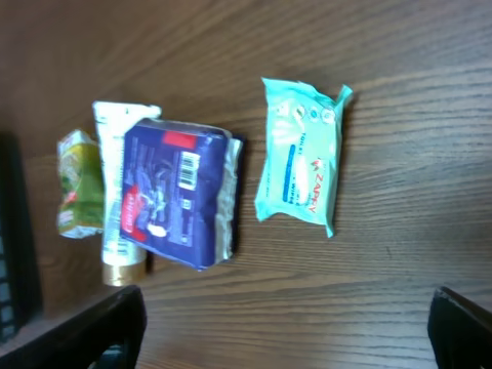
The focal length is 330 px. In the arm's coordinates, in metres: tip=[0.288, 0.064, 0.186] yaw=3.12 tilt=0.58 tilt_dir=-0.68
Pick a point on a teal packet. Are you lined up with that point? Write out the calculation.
Teal packet: pixel (298, 185)
Spot straight below the gripper: (397, 207)
Error right in the picture: about -0.075 m
Error up in the picture: about 0.017 m
Picture right, in the arm's axes = (cos(yaw), sin(yaw)) = (cos(3.12), sin(3.12)) = (-1.000, 0.022)
Picture up, in the arm's axes = (-sin(yaw), cos(yaw)) = (-0.022, -1.000)
Move = error right * picture right + error up * picture up = -0.075 * (-1.000, 0.022) + 0.017 * (-0.022, -1.000) = (0.075, -0.019) m
Goal = tip + move = (0.288, 0.064) + (0.075, -0.019) = (0.363, 0.045) m
Distance to move = sqrt(0.075^2 + (-0.019)^2) = 0.077 m
Lined up (within 0.02 m)? 0.077 >= 0.02, so no
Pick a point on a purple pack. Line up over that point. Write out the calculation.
Purple pack: pixel (181, 155)
Spot straight below the gripper: (397, 207)
Error right in the picture: about -0.178 m
Error up in the picture: about 0.041 m
Picture right, in the arm's axes = (cos(yaw), sin(yaw)) = (cos(3.12), sin(3.12)) = (-1.000, 0.022)
Picture up, in the arm's axes = (-sin(yaw), cos(yaw)) = (-0.022, -1.000)
Move = error right * picture right + error up * picture up = -0.178 * (-1.000, 0.022) + 0.041 * (-0.022, -1.000) = (0.177, -0.045) m
Goal = tip + move = (0.288, 0.064) + (0.177, -0.045) = (0.465, 0.019) m
Distance to move = sqrt(0.177^2 + (-0.045)^2) = 0.183 m
Already lined up (within 0.02 m)? 0.183 >= 0.02, so no
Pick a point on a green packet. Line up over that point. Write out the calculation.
Green packet: pixel (79, 162)
Spot straight below the gripper: (397, 207)
Error right in the picture: about -0.363 m
Error up in the picture: about 0.030 m
Picture right, in the arm's axes = (cos(yaw), sin(yaw)) = (cos(3.12), sin(3.12)) = (-1.000, 0.022)
Picture up, in the arm's axes = (-sin(yaw), cos(yaw)) = (-0.022, -1.000)
Move = error right * picture right + error up * picture up = -0.363 * (-1.000, 0.022) + 0.030 * (-0.022, -1.000) = (0.362, -0.038) m
Goal = tip + move = (0.288, 0.064) + (0.362, -0.038) = (0.650, 0.026) m
Distance to move = sqrt(0.362^2 + (-0.038)^2) = 0.364 m
Already lined up (within 0.02 m)? 0.364 >= 0.02, so no
